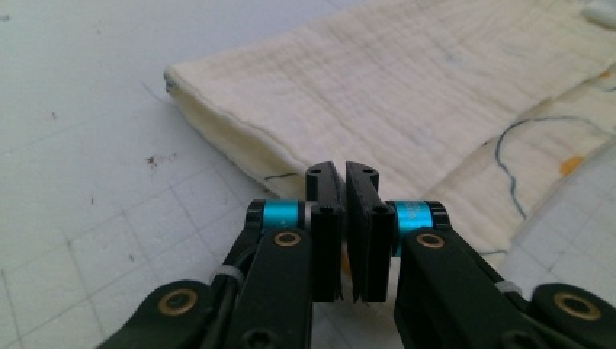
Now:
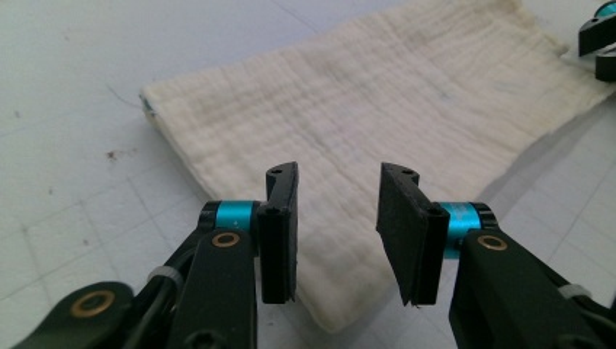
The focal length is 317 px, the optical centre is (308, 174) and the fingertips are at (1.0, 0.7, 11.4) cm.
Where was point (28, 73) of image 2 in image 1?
[62, 70]
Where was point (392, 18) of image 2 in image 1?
out of view
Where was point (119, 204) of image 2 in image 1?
[163, 215]
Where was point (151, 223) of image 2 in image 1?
[198, 236]
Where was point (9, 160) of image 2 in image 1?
[49, 166]
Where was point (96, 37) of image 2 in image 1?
[128, 29]
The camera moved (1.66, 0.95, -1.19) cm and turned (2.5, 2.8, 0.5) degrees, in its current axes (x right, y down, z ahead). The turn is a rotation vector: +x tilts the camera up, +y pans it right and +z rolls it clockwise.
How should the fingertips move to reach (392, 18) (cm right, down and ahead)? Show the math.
Same point in image 1: out of view, so can't triangulate
Estimated depth ≈ 22.4 cm
Right of the camera ≈ 6.0 cm
Down from the camera ≈ -11.2 cm
Offset = (right, down, depth) - fingertips = (6.0, -11.2, 22.4) - (1.0, 0.7, 11.4) = (5.0, -11.9, 11.0) cm
Is that point where the fingertips would close? no
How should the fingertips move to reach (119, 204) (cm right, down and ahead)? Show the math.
Same point in image 1: (163, 215)
Lens distortion: small
With the camera's turn undone = (163, 215) rotated by (-2.5, -2.8, -0.5) degrees = (143, 232)
Disparity in y = 232 - 204 = 28 px
Pixels from centre = 232 - 174 = 58 px
Depth = (focal length · move down - pixels from centre · move ahead) / disparity = (317 · 0.95 - 58 · (-1.19)) / 28 = (301.15 - (-69.02)) / 28 = 370.17 / 28 = 13.2 cm
Right of the camera = (x - centre x) · depth / focal length = (119 - 308) · 13.2 / 317 = -7.9 cm
Down from the camera = (y - centre y) · depth / focal length = (204 - 174) · 13.2 / 317 = 1.2 cm
Offset = (right, down, depth) - fingertips = (-7.9, 1.2, 13.2) - (1.0, 0.7, 11.4) = (-8.9, 0.5, 1.8) cm
Is that point where the fingertips would close? no
